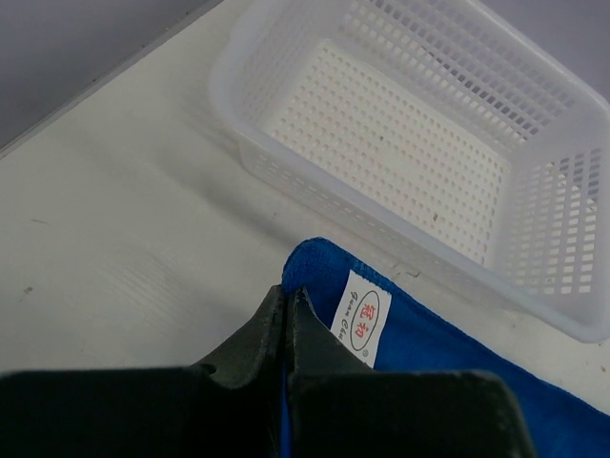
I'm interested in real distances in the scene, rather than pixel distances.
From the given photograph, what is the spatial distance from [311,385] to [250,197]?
0.294 m

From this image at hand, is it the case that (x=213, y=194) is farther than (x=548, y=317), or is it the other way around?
(x=213, y=194)

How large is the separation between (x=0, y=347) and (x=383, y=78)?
0.410 metres

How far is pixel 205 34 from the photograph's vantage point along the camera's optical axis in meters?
0.354

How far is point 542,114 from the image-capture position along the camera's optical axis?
0.395 metres

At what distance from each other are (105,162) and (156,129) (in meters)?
0.050

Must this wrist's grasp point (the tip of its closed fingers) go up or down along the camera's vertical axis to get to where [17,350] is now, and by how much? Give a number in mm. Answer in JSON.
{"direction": "down", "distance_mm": 50}

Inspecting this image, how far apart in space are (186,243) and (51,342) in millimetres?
107

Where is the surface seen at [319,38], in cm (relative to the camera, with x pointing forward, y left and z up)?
(38.9, -0.9, 20.4)

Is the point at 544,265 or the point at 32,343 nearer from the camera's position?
the point at 32,343

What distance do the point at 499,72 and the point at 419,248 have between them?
0.256 m

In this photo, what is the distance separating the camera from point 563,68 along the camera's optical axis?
1.184ft

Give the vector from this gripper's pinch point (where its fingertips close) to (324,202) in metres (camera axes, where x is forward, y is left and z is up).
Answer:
(0.139, -0.018, 0.047)

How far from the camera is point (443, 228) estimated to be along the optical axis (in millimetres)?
379

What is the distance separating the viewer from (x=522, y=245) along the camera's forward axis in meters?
0.374

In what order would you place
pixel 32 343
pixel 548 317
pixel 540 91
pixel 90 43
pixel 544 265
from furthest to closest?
pixel 540 91 > pixel 544 265 > pixel 90 43 > pixel 548 317 > pixel 32 343

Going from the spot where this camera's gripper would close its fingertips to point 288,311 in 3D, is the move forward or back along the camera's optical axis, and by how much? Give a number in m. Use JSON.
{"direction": "back", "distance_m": 0.031}

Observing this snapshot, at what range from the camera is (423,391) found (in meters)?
0.033

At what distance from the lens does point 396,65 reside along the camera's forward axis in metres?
0.403

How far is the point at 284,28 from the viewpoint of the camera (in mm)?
293

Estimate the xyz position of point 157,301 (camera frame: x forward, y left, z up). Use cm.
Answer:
(26.9, 11.2, -5.1)

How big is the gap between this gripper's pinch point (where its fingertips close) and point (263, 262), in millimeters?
161

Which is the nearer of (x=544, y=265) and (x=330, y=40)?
(x=544, y=265)

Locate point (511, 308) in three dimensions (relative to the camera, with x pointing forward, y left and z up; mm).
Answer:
(315, -171, -65)

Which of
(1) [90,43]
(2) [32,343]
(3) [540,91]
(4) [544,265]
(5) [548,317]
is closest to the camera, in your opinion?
(2) [32,343]

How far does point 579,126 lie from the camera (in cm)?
38.1

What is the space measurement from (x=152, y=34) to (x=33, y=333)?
275 millimetres
